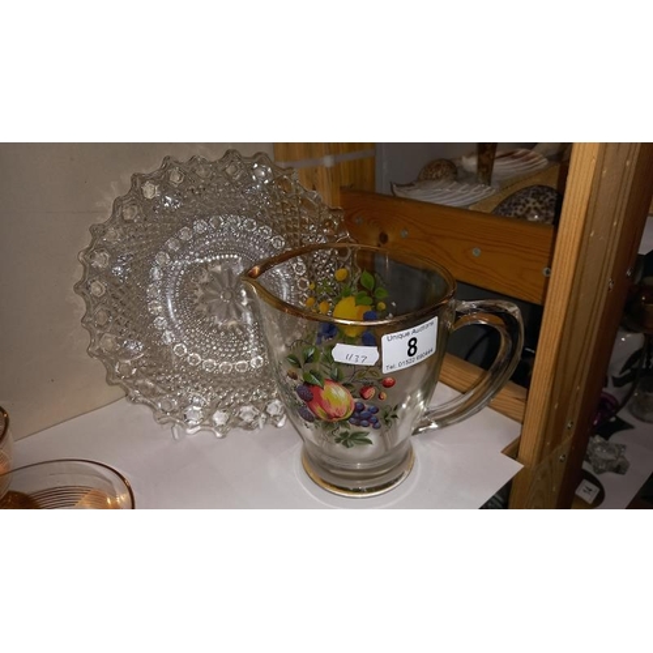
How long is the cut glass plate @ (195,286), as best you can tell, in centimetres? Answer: Around 20.9 cm.
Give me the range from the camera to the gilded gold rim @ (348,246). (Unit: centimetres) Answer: Around 60.0 cm.
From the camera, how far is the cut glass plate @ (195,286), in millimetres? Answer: Around 615 mm.
